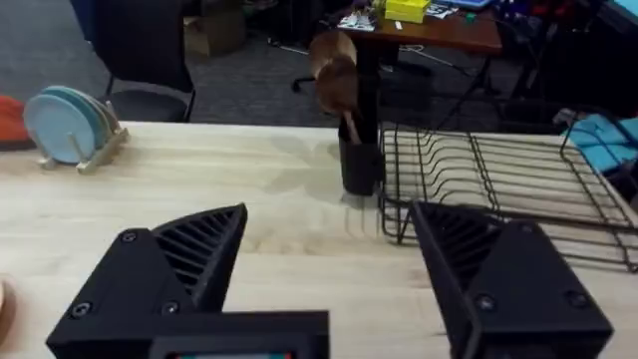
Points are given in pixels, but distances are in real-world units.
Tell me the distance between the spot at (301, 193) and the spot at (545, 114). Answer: 2.336 m
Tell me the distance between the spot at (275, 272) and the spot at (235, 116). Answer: 2.080 m
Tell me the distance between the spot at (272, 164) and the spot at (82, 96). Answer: 0.321 m
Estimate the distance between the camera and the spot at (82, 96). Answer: 0.583 m
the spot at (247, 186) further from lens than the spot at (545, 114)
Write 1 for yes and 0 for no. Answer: 0
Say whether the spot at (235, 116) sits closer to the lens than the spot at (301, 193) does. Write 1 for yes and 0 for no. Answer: 0
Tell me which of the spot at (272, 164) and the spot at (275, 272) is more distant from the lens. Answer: the spot at (272, 164)
